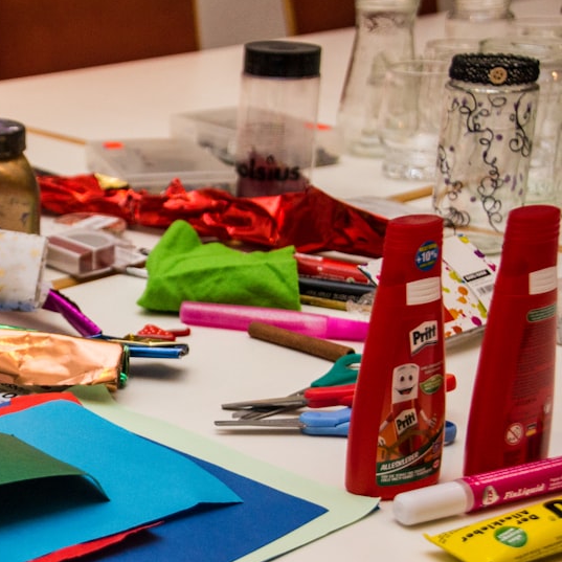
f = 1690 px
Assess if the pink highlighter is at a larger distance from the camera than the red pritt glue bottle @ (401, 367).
yes
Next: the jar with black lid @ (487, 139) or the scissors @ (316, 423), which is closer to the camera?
scissors
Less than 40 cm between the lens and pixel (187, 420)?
no
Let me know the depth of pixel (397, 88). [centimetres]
150.0
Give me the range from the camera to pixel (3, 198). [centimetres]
117.3
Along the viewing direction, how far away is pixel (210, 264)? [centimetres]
114.6
